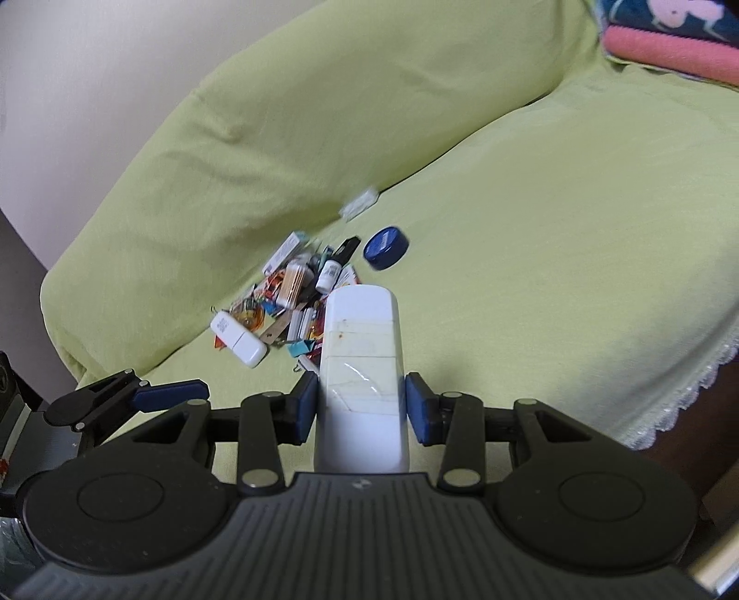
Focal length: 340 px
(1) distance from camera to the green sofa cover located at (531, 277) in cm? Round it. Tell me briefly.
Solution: About 32 cm.
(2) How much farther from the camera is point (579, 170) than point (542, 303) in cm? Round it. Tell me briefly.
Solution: Looks like 8 cm.
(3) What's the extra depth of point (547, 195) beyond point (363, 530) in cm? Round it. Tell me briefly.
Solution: Just about 34 cm.
